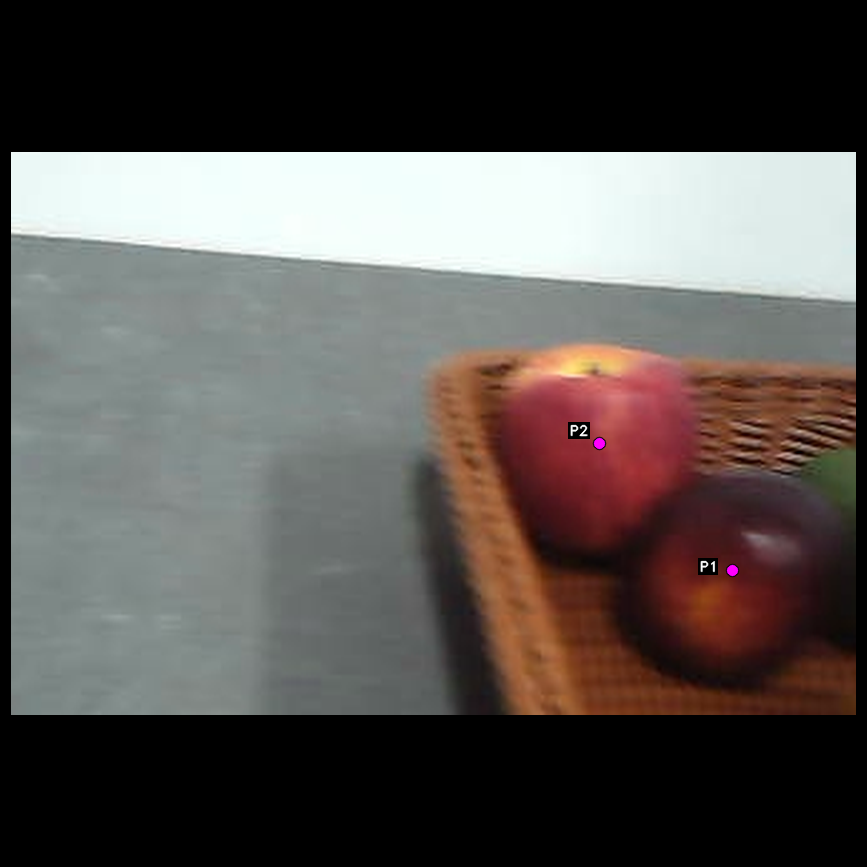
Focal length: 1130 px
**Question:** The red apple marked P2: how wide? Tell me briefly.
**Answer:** In reality, the red apple marked P2 is 6.5 cm wide.

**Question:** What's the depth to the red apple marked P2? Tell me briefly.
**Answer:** In this image, the depth of the red apple marked P2 is roughly 37.3 cm.

